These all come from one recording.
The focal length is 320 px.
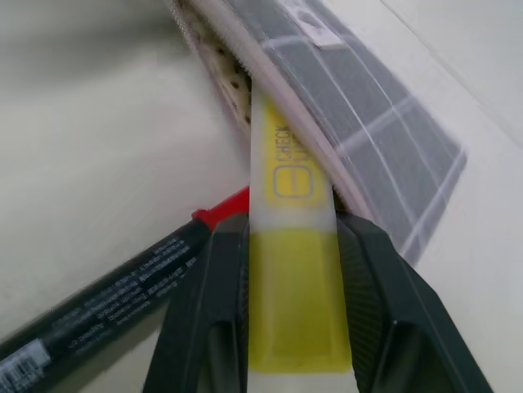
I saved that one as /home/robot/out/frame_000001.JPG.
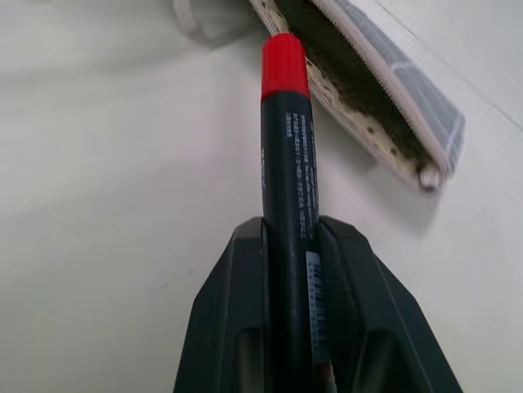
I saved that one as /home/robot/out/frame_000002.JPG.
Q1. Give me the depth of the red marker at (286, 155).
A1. That's 0.093 meters.

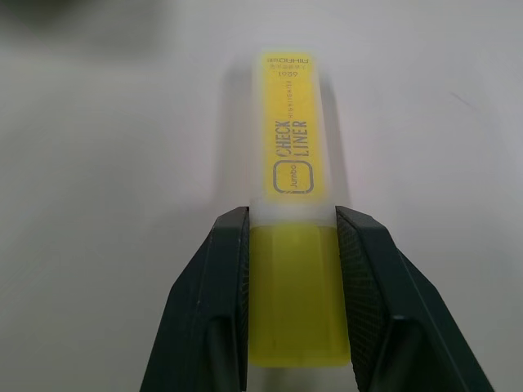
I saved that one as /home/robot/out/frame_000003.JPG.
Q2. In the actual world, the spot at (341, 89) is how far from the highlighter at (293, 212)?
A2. Close to 0.076 meters.

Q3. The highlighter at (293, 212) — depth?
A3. It's roughly 0.088 meters from the lens.

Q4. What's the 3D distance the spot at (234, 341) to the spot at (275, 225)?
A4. It comes to 0.033 meters.

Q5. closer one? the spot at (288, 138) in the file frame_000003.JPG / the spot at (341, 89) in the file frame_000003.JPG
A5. The spot at (288, 138) in the file frame_000003.JPG sits closer.

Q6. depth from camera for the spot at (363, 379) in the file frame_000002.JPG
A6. Looks like 0.061 meters.

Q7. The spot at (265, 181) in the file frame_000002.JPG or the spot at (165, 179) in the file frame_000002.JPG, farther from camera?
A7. The spot at (165, 179) in the file frame_000002.JPG sits farther back.

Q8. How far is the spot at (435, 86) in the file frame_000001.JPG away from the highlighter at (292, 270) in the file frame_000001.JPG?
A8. Looks like 0.211 meters.

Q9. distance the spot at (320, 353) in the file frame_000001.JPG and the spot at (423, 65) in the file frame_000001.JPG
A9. About 0.237 meters, straight-line.

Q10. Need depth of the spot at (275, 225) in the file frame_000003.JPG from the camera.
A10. Roughly 0.086 meters from the viewpoint.

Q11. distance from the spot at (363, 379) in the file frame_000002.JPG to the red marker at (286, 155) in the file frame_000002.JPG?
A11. Close to 0.058 meters.

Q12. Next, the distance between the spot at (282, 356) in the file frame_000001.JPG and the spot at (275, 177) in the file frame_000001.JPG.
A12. It comes to 0.048 meters.

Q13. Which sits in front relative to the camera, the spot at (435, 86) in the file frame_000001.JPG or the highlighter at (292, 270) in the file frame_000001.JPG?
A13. The highlighter at (292, 270) in the file frame_000001.JPG is closer.

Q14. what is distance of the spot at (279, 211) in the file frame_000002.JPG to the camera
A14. About 0.087 meters from the camera.

